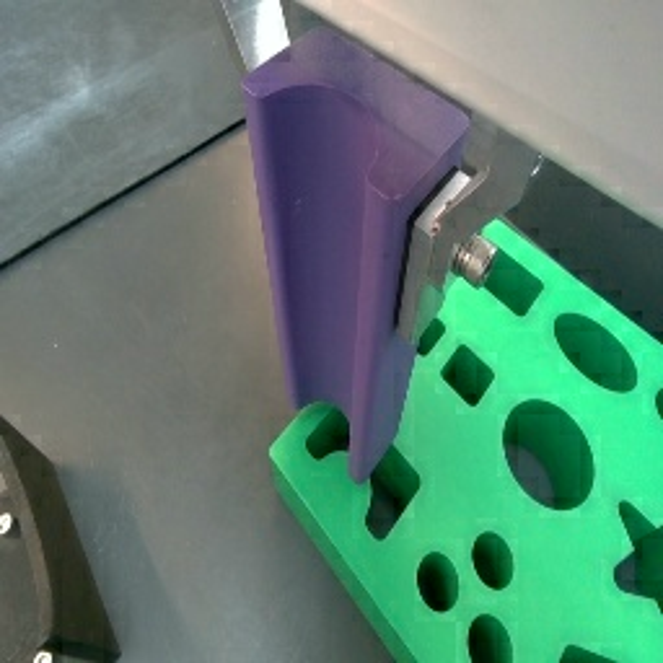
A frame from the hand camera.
closer one (point <423, 472>, point <218, 503>):
point <423, 472>
distance camera to point <239, 319>:
13.5 in
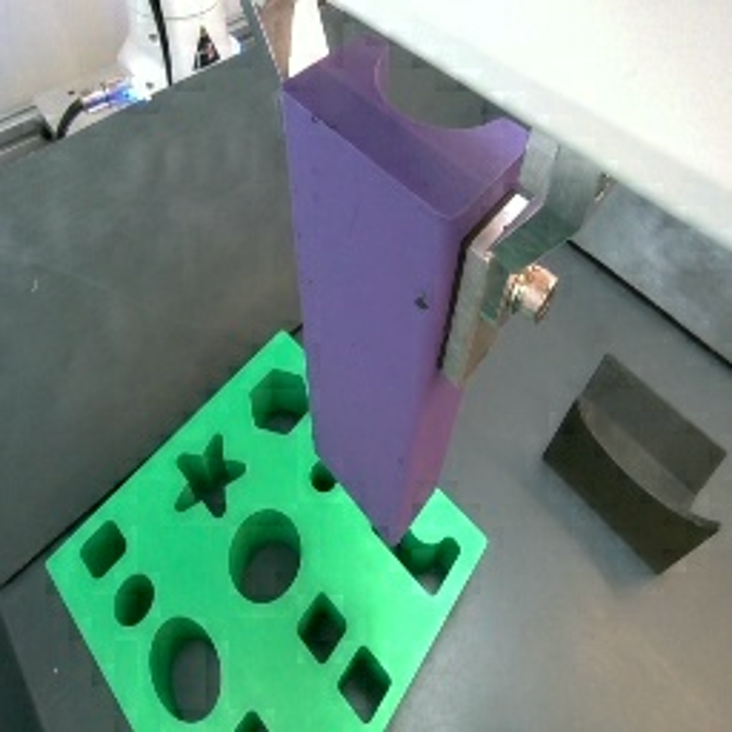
closer one (point <47, 298>, point <524, 35>):
point <524, 35>
distance camera to point <158, 170>:
15.3 in
